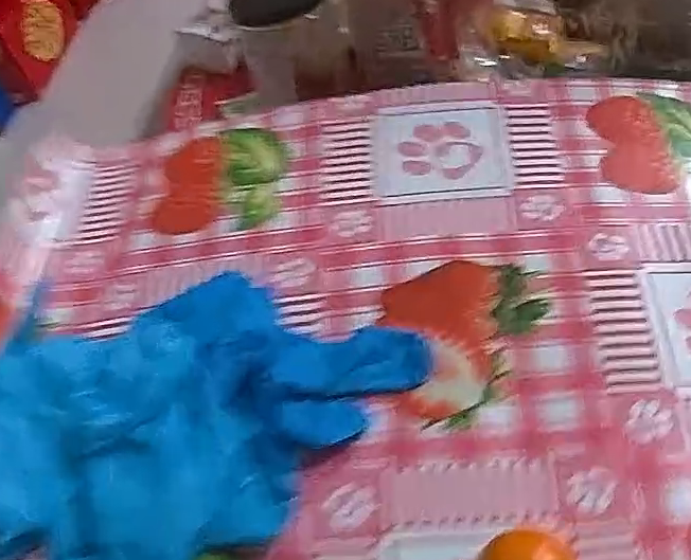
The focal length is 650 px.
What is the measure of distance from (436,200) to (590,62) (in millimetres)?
309

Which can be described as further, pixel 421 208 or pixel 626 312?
pixel 421 208

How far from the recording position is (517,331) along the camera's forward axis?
0.285 meters

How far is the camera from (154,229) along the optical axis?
1.204ft

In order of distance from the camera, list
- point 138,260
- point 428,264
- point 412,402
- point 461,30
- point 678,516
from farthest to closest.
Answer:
1. point 461,30
2. point 138,260
3. point 428,264
4. point 412,402
5. point 678,516

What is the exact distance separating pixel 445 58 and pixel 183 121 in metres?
0.363

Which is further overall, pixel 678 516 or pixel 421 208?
pixel 421 208

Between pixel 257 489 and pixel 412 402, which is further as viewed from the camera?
pixel 412 402

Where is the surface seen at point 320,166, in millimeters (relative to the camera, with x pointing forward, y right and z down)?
(370, -15, -65)

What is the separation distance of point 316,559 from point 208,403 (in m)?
0.075

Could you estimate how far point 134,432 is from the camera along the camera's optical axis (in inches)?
9.77

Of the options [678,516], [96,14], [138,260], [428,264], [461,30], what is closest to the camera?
[678,516]

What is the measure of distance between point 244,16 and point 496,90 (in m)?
0.292

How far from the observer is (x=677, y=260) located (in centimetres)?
29.3

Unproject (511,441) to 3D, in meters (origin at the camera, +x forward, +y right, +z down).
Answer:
(0.254, 0.068, 0.065)

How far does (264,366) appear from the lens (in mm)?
261

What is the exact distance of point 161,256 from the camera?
1.159 feet

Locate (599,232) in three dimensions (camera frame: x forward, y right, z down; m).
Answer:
(0.311, 0.125, -0.028)

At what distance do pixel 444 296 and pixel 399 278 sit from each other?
25 millimetres

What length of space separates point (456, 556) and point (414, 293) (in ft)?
0.410

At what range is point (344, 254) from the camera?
33.0cm

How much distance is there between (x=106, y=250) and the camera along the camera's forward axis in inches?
14.40

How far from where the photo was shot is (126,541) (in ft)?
0.728
